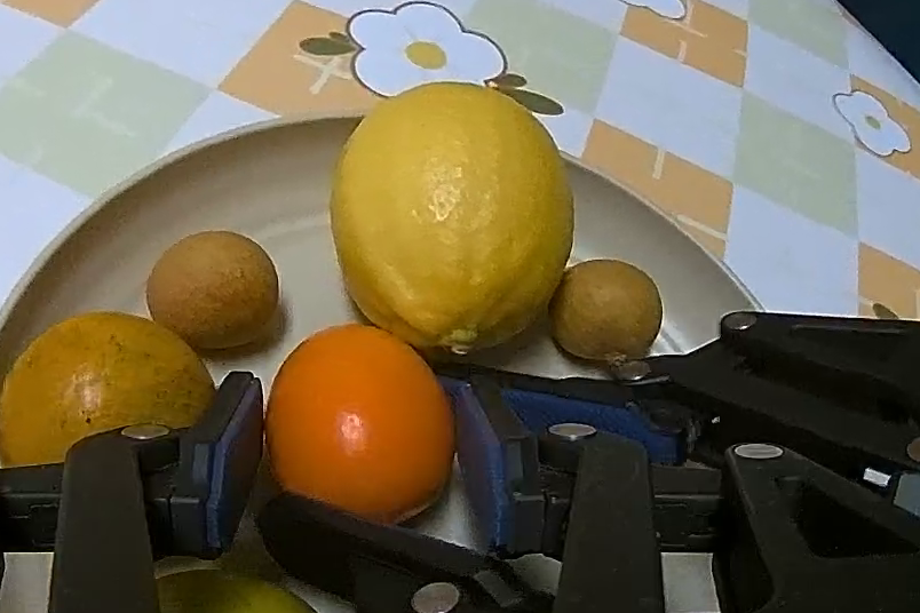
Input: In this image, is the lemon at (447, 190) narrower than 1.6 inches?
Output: No
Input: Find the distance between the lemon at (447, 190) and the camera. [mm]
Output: Measured from the camera, the lemon at (447, 190) is 176 millimetres away.
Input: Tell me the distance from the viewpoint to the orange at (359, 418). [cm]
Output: The range from the camera to the orange at (359, 418) is 14.6 centimetres.
